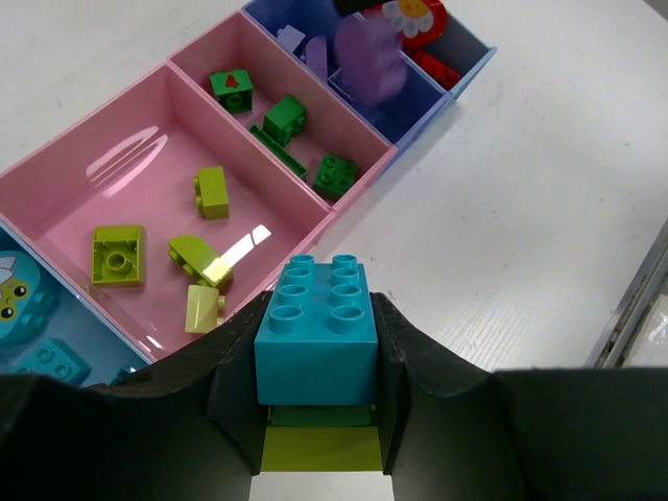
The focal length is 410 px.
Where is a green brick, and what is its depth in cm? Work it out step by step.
Position in the image: (286, 119)
Endpoints: (270, 136), (301, 104)
Apparent size = sqrt((301 - 270)**2 + (136 - 104)**2) = 45 px
Physical size ~ 3.8 cm
Distance = focal length * physical size / apparent size = 410 * 3.8 / 45 = 34.6 cm
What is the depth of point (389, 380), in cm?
8.5
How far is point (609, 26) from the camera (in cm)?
51.2
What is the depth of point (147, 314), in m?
0.307
